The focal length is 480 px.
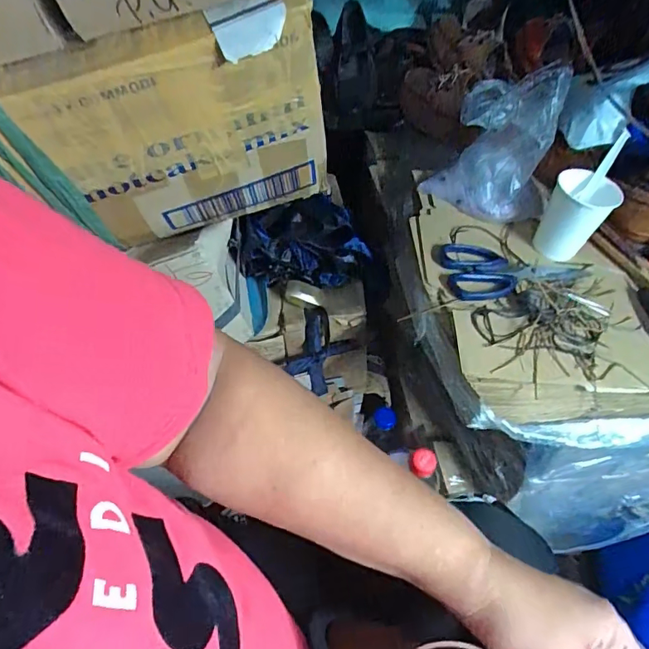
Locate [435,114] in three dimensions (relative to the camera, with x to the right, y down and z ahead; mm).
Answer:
(170, -323, 737)

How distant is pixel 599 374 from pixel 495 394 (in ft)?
0.341

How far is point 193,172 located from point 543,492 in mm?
530

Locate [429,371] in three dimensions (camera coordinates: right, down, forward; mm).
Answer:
(149, 66, 681)

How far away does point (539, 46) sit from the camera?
0.770 m

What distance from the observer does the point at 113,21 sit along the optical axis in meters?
0.335

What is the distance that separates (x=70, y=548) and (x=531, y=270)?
52.6cm

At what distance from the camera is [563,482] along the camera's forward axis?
56.4 cm

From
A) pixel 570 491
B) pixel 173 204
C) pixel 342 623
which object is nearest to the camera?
pixel 342 623

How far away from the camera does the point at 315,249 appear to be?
599 millimetres

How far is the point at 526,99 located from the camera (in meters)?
0.539

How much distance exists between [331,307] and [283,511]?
0.368 metres

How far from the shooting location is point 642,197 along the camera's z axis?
56.3 cm

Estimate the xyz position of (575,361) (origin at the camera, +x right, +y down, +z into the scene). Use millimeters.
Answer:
(248, 37, 475)

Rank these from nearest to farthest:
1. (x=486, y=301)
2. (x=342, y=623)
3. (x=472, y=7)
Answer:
(x=342, y=623) < (x=486, y=301) < (x=472, y=7)

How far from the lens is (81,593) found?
0.441 feet

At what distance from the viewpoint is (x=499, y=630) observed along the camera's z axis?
0.254 metres

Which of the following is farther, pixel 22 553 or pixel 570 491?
pixel 570 491

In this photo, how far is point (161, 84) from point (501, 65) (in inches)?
25.92

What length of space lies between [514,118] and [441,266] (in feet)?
0.644

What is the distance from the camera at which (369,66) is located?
0.827 metres

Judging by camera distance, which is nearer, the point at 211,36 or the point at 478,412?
the point at 211,36

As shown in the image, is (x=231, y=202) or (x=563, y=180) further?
(x=563, y=180)
